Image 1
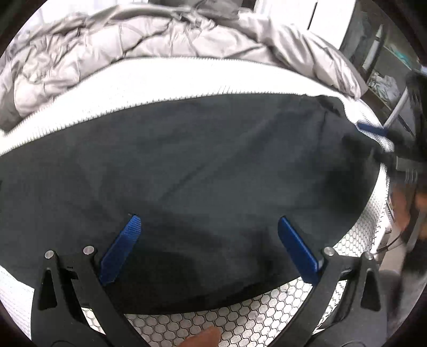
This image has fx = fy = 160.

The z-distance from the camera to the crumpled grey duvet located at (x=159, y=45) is 39.7 cm.
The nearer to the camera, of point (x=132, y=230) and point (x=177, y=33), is point (x=132, y=230).
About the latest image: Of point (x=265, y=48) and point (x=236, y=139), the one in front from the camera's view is point (x=236, y=139).
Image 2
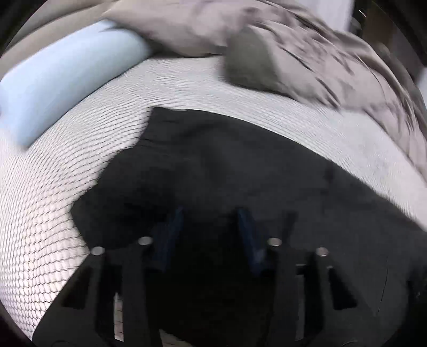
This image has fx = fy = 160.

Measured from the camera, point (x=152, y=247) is 7.1 cm away.
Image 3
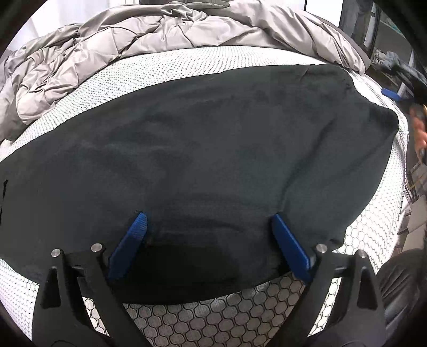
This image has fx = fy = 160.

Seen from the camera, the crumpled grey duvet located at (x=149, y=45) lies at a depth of 40.6 cm.
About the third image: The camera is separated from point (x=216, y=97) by 19.8 cm.
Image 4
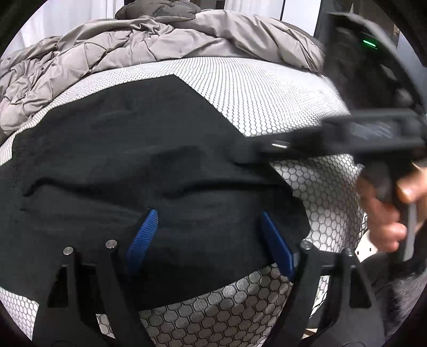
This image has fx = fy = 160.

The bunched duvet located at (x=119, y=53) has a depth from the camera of 42.4 cm.
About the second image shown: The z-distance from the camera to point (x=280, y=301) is 3.8 cm.
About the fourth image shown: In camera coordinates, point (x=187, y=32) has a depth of 44.3 cm.
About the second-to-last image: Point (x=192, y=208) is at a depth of 12.5 cm.
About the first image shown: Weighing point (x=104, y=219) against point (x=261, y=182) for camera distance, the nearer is point (x=104, y=219).
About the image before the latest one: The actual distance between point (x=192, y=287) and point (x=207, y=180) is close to 9.0 cm.
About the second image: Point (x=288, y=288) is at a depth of 4.3 cm.
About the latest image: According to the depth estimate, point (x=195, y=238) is 11.7 cm from the camera.
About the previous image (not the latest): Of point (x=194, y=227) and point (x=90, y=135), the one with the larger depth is point (x=90, y=135).
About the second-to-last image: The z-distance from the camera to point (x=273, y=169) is 14.0 cm.
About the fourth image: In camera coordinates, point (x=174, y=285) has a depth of 9.6 cm.
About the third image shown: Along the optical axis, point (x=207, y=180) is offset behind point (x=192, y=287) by 3.8 cm.
